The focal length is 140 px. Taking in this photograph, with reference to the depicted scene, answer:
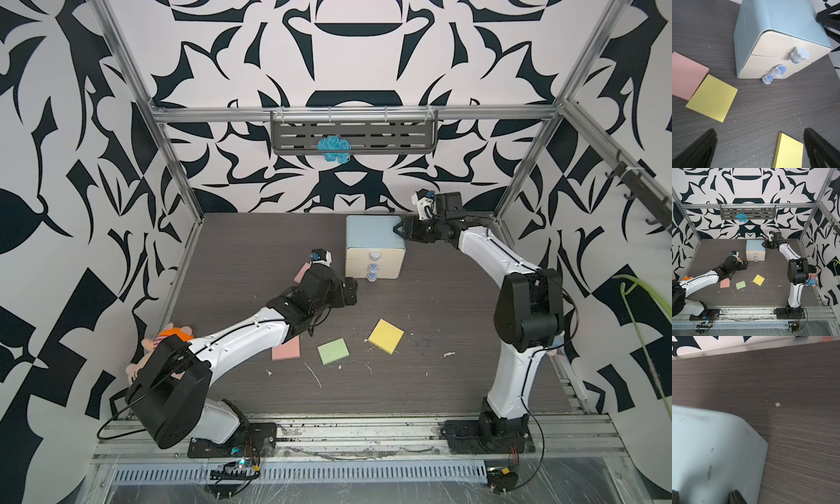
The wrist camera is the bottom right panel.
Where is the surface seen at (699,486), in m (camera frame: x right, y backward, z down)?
(-0.037, -0.085, 0.042)

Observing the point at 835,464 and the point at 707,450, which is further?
the point at 835,464

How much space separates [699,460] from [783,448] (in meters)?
0.178

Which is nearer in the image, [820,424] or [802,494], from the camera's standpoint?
[802,494]

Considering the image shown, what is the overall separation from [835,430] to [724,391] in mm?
196

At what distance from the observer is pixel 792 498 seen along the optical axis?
0.230 meters

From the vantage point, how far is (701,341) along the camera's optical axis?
32.9 centimetres

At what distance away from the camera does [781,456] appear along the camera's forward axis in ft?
0.809

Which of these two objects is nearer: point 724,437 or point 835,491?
point 724,437

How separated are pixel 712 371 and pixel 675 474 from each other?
28.0 centimetres

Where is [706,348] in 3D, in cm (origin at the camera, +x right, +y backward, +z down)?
(-13.3, -35.0, -18.4)

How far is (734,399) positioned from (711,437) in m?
0.206

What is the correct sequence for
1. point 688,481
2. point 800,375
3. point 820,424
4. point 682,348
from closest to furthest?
point 688,481
point 820,424
point 800,375
point 682,348

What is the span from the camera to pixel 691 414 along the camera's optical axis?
10.4 centimetres

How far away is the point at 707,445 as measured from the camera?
92mm

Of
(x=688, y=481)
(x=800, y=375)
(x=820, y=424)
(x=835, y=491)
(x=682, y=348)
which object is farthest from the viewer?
(x=682, y=348)

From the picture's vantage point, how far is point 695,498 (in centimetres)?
8.3

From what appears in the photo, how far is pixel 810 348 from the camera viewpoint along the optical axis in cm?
28.5

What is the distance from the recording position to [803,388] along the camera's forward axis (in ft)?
0.885

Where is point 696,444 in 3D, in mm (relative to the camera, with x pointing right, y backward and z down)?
(-43, -94, 17)

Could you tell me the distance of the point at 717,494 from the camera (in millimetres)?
85

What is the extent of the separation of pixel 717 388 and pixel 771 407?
12.6 cm

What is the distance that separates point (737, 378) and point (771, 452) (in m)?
0.156
